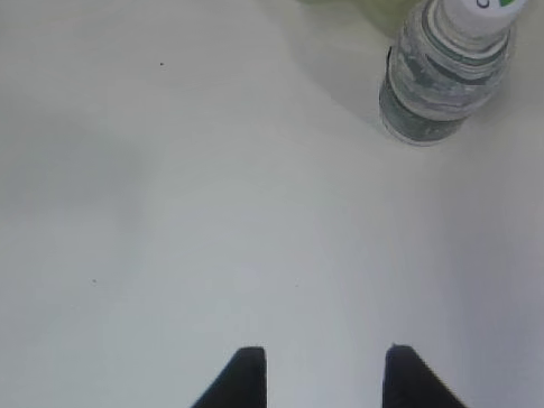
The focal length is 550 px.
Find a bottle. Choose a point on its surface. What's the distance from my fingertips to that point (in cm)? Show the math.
Where the fingertips would meet: at (325, 404), depth ≈ 12.0 cm
Bottle: at (451, 53), depth ≈ 24.9 cm
Ahead = object depth - fingertip depth = 24.9 - 12.0 = 12.9 cm
Right of the fingertips ≈ 5.9 cm
Down from the fingertips ≈ -12.0 cm
Distance = sqrt(ahead^2 + right^2 + down^2) = sqrt(12.9^2 + 5.9^2 + (-12.0)^2) = 18.6 cm
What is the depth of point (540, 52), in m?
0.39
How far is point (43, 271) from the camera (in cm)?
40.1
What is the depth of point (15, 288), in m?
0.40
